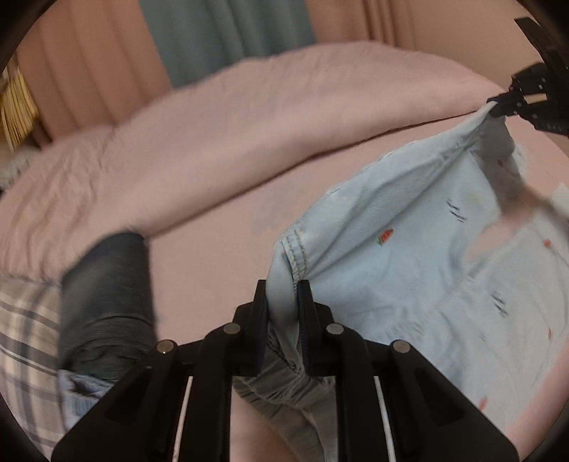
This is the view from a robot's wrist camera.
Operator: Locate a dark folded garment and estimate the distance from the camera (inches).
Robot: (106, 302), 7in
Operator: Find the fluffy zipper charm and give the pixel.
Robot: I'd need a view that shows the fluffy zipper charm, and this one doesn't.
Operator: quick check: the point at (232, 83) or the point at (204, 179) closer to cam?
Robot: The point at (204, 179), it seems.
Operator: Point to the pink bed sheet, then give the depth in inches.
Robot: (221, 234), 11in
